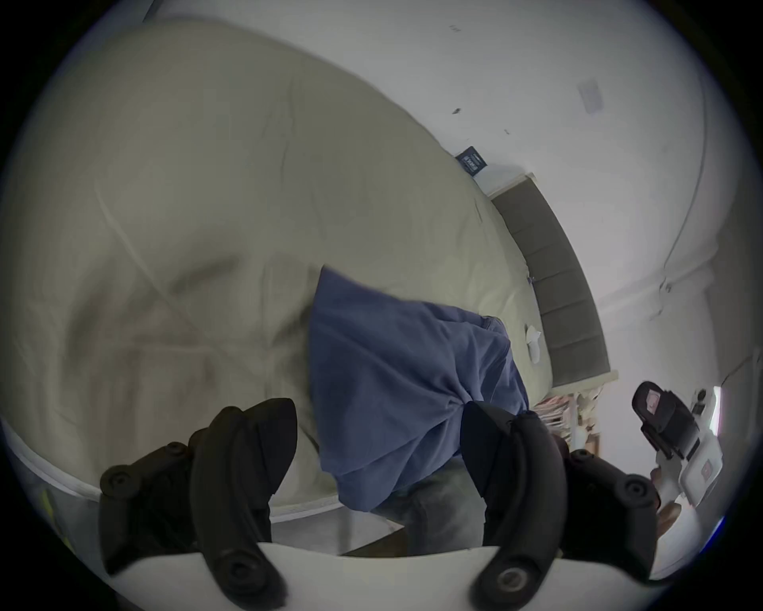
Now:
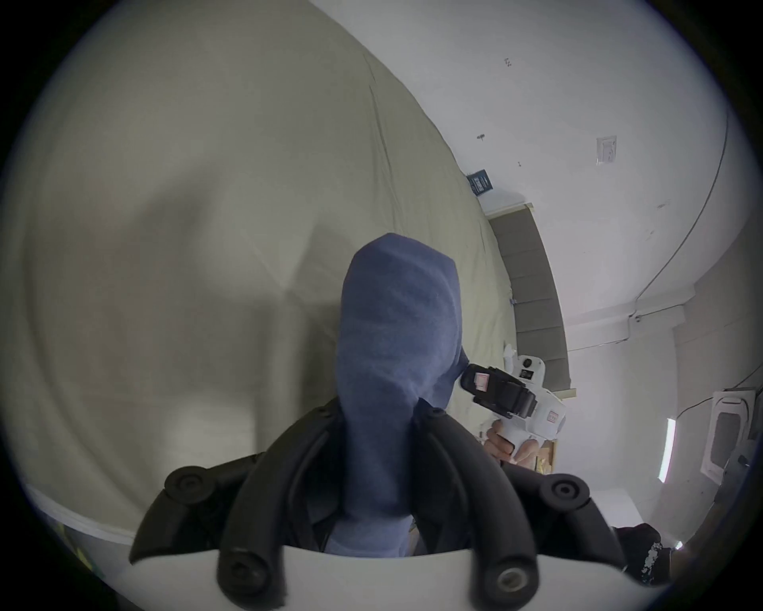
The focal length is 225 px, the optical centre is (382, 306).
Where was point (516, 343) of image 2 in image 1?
[541, 325]
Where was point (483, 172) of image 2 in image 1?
[471, 149]
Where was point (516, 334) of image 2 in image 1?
[541, 315]
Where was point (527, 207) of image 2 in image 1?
[528, 177]
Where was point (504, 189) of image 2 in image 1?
[499, 163]
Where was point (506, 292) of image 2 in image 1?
[520, 269]
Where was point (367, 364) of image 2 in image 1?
moved
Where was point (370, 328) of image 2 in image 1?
moved
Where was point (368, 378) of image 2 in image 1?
moved
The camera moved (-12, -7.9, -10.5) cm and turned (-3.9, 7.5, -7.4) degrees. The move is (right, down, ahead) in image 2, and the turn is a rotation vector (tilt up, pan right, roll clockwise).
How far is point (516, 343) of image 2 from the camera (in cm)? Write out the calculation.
Match in image 1: (541, 325)
Lens distortion: too large to triangulate
Depth ≈ 101.6 cm
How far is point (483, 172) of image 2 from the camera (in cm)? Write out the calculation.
Match in image 1: (471, 149)
Lens distortion: too large to triangulate
Depth ≈ 108.0 cm
